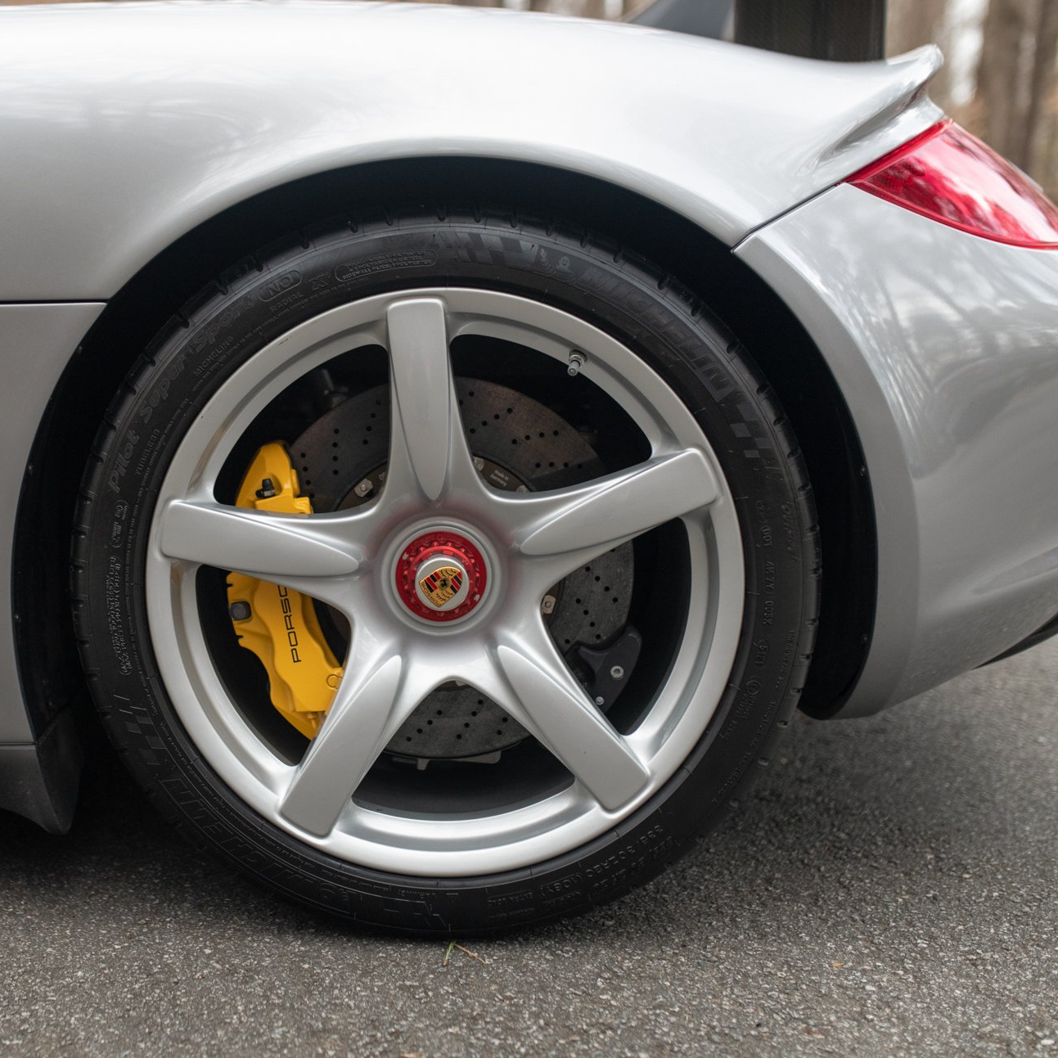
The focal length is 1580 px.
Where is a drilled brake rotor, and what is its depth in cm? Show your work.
Pixel: (504, 465)
Edge pixels: (387, 389), (524, 737)
Span in pixels = sqrt((524 - 387)^2 + (737 - 389)^2) = 374 px
Actual span ≈ 37.7 cm
Distance from the camera = focal length * actual span / span in pixels = 1580 * 37.7 / 374 = 159.3 cm
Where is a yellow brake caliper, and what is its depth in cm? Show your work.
Pixel: (281, 606)
Edge pixels: (258, 452), (308, 737)
Span in pixels = sqrt((308 - 258)^2 + (737 - 452)^2) = 289 px
Actual span ≈ 28.9 cm
Distance from the camera = focal length * actual span / span in pixels = 1580 * 28.9 / 289 = 158.0 cm
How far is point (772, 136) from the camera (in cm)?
142.3
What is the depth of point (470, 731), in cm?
159.5
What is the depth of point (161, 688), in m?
1.499
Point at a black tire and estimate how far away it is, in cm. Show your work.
Pixel: (479, 267)
Edge pixels: (77, 523), (816, 573)
Span in pixels = sqrt((816 - 77)^2 + (573 - 523)^2) = 741 px
Actual span ≈ 68.2 cm
Distance from the camera = focal length * actual span / span in pixels = 1580 * 68.2 / 741 = 145.4 cm
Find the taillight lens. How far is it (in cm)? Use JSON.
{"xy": [967, 189], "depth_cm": 147.7}
